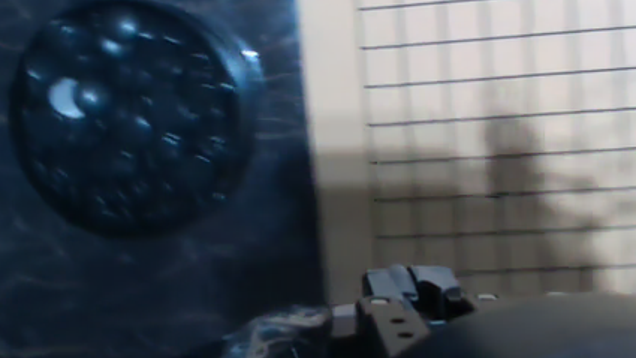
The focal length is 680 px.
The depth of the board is 15.4 in.
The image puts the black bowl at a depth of 14.6 in.
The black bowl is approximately 5.2 in in width.
